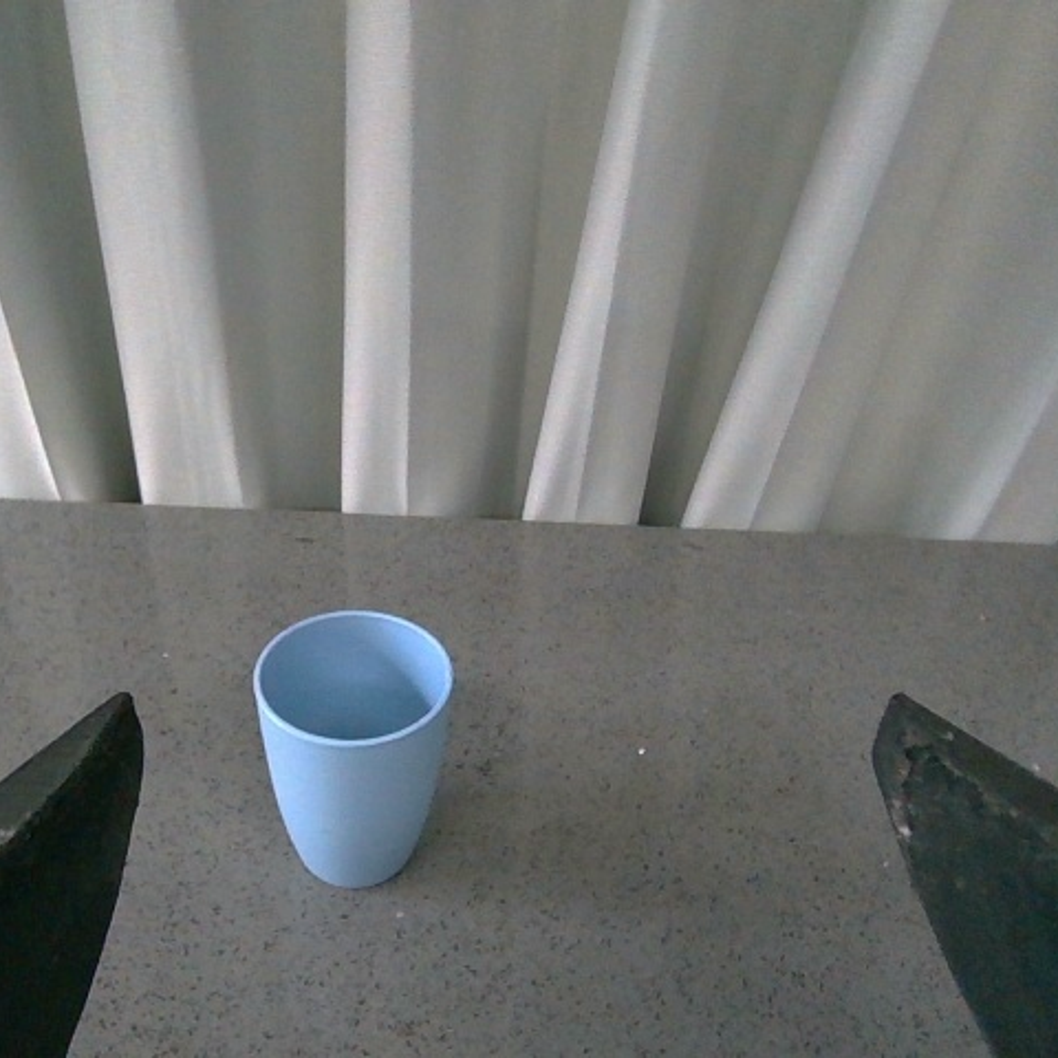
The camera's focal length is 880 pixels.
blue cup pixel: (x=355, y=748)
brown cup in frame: False
